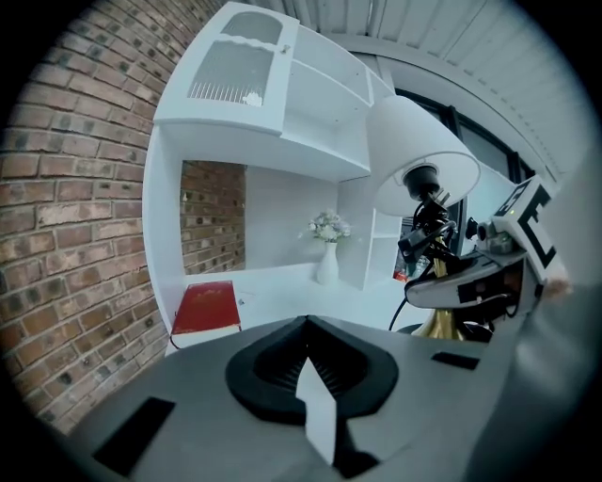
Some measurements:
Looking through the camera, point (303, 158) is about 16.9in away.
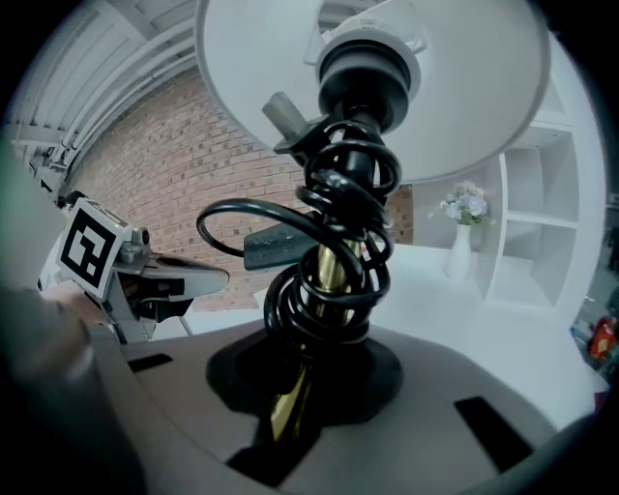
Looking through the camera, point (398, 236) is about 40.5in away.
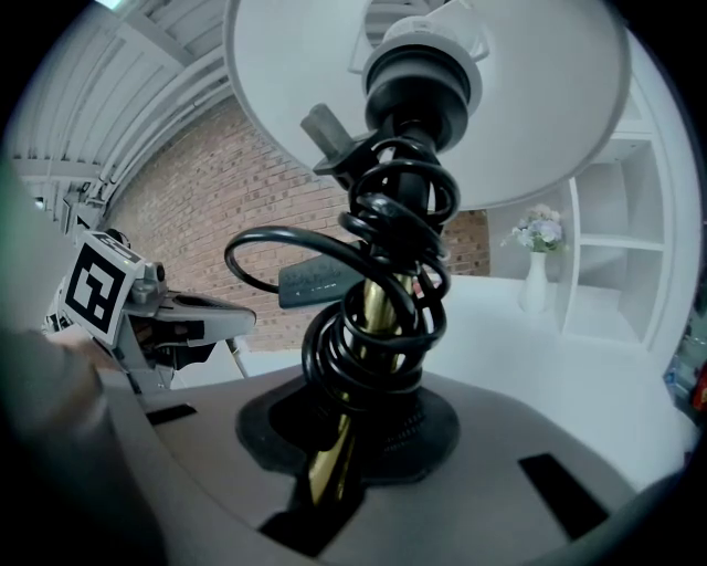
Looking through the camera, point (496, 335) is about 14.4in away.
